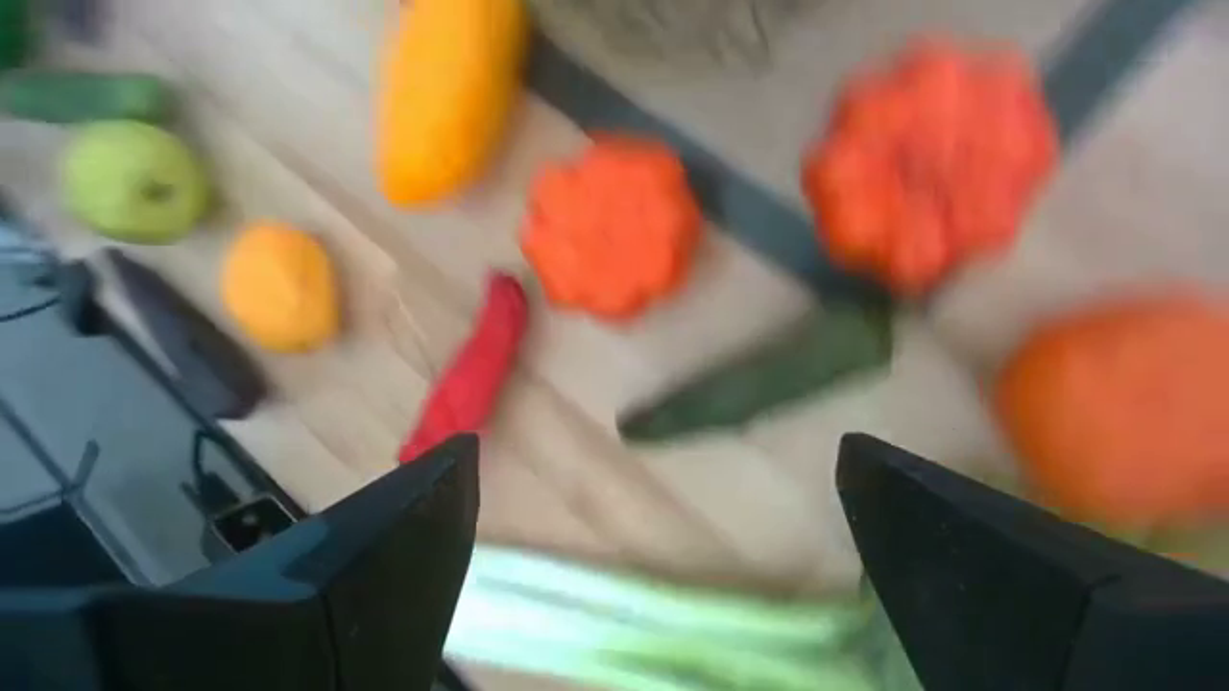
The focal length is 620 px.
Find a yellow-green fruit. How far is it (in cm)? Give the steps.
Location: (135, 185)
Edges: (135, 121), (135, 242)
Span in pixels = 242 - 121 = 121 px
Actual span: about 7.1 cm
Depth = focal length * actual span / span in pixels = 620 * 7.1 / 121 = 36.4 cm
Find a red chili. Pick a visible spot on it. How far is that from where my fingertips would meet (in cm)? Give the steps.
Where the fingertips would meet: pixel (667, 458), depth: about 10.9 cm
Red chili: pixel (457, 405), depth: about 32.2 cm
Forward = object depth - fingertip depth = 32.2 - 10.9 = 21.3 cm
Right of the fingertips: about -8.8 cm
Down from the fingertips: about 0.9 cm
Total distance = sqrt(forward^2 + right^2 + down^2) = sqrt(21.3^2 + (-8.8)^2 + 0.9^2) = 23.1 cm
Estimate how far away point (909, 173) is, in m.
0.196
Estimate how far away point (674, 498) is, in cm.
31.1
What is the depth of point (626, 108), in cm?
28.6
